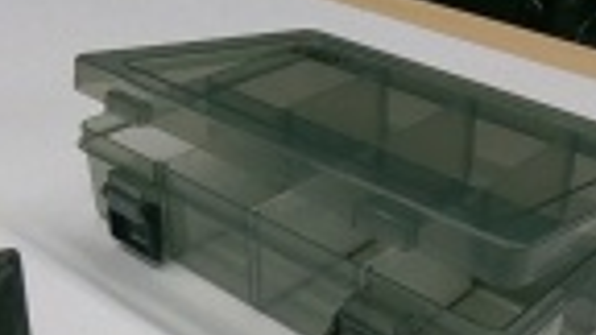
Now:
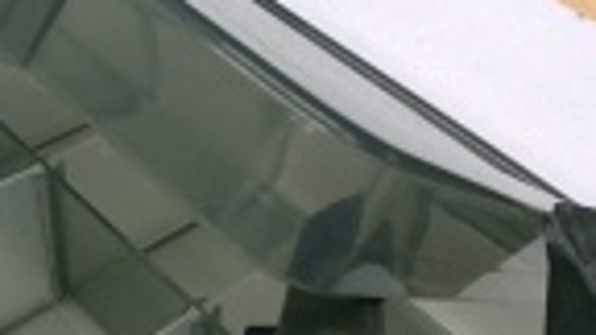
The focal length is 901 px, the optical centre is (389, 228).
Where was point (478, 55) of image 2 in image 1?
hidden
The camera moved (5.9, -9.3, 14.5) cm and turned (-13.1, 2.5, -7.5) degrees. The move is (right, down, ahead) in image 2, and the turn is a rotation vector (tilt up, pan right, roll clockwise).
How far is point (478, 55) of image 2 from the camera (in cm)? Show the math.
In image 1: hidden, so can't triangulate
Estimated depth ≈ 30.6 cm
